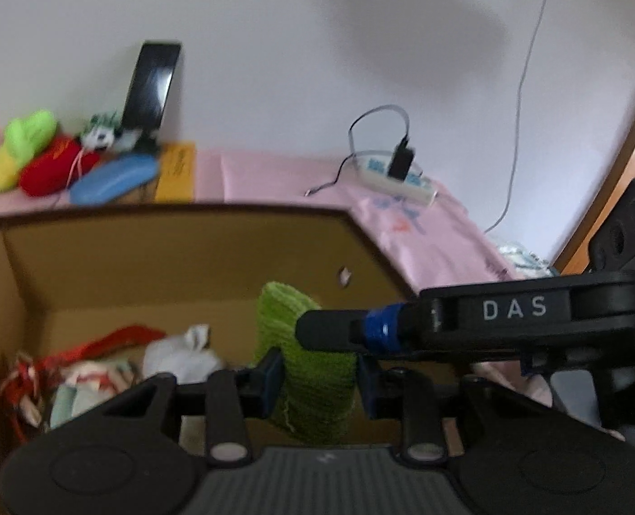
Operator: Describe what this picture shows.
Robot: A black gripper holds a green knitted cloth over an open cardboard box with other fabric items in it, while a power strip, a pink cloth and various small objects sit behind it against a pale wall.
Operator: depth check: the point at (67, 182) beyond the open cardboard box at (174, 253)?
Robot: yes
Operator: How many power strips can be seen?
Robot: There is one power strip in view.
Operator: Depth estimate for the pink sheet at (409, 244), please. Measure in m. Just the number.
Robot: 0.505
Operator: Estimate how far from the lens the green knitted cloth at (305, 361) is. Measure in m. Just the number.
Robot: 0.134
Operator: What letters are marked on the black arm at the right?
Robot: The letters "DAS" are printed on it in a light colour.
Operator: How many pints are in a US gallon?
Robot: Eight pints
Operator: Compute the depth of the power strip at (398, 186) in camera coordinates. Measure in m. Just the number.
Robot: 0.636
